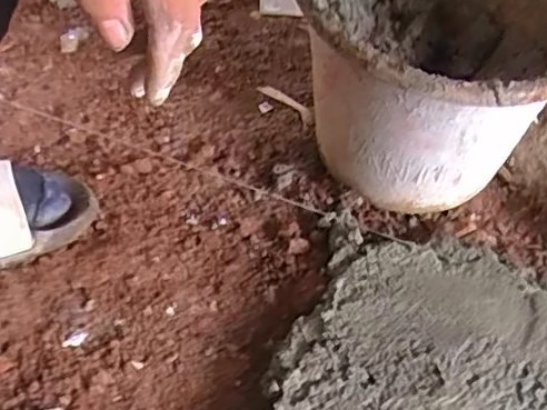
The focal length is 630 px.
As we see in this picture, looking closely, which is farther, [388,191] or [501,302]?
[388,191]

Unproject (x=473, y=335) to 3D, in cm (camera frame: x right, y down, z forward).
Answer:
(16.6, 10.8, 51.3)

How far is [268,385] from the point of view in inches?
19.45

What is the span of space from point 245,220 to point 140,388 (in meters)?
0.18

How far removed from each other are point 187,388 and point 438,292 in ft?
0.75

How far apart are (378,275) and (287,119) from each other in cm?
25.3

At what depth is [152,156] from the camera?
674mm

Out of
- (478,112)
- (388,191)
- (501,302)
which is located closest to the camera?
(478,112)

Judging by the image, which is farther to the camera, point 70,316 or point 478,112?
point 70,316

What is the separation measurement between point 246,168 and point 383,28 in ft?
0.67

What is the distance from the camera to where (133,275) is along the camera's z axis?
1.908 feet

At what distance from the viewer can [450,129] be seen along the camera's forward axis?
51.1cm

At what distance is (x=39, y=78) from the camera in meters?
0.75

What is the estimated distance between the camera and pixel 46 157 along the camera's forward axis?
672 millimetres

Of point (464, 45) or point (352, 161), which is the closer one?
point (352, 161)

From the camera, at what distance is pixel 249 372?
53.2 centimetres

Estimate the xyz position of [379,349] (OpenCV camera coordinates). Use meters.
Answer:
(0.086, 0.117, 0.506)

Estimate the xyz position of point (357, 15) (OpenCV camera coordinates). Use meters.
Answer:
(0.086, -0.194, 0.642)

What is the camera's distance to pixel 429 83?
0.46 metres

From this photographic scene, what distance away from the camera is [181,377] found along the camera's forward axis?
20.67 inches

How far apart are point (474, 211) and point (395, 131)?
0.583 feet

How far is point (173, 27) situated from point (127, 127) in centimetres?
41.9

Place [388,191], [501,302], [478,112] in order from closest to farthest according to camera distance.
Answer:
[478,112]
[501,302]
[388,191]
